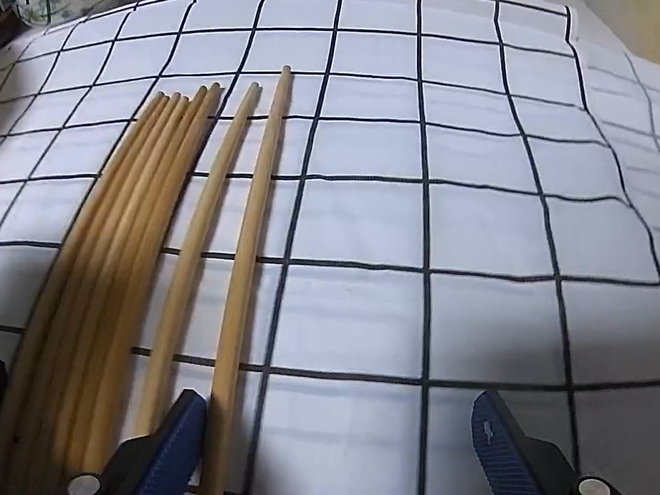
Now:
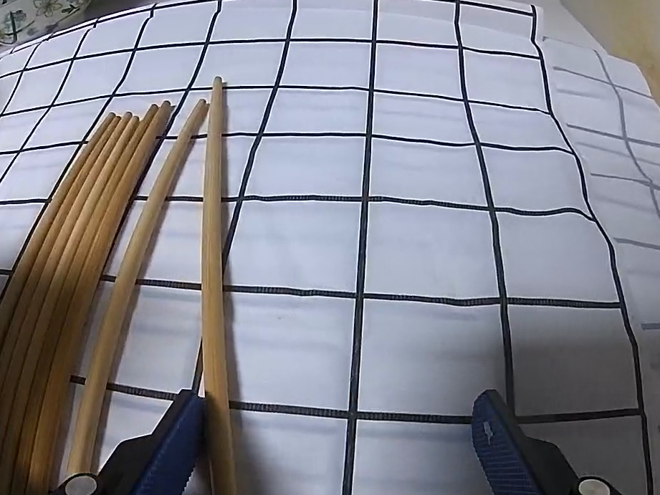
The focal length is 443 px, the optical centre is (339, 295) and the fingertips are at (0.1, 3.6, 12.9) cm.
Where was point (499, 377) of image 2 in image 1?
[557, 348]
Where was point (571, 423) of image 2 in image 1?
[620, 391]
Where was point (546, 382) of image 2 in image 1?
[599, 352]
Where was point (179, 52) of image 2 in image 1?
[226, 37]
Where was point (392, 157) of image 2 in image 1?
[446, 143]
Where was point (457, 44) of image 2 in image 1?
[498, 40]
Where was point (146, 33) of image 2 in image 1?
[190, 17]
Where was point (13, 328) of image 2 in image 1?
[65, 300]
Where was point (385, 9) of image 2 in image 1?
[428, 4]
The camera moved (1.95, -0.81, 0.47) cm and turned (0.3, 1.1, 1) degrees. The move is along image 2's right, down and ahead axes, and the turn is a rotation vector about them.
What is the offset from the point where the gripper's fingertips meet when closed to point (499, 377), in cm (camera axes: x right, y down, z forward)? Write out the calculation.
In image 1: (557, 348)
Lens distortion: too large to triangulate
Depth ≈ 12.6 cm
Right of the camera ≈ 4.8 cm
Down from the camera ≈ 2.5 cm
Offset = (right, down, depth) − fingertips = (4.8, 2.5, 12.6) − (0.1, 3.6, 12.9) = (4.7, -1.1, -0.3) cm
Would closing now pinch that exact spot? maybe
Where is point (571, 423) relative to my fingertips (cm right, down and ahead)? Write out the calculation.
In image 1: (620, 391)
Lens distortion: too large to triangulate
Depth ≈ 11.6 cm
Right of the camera ≈ 7.0 cm
Down from the camera ≈ 3.9 cm
Offset = (right, down, depth) − fingertips = (7.0, 3.9, 11.6) − (0.1, 3.6, 12.9) = (6.9, 0.3, -1.3) cm
Would closing now pinch that exact spot? no
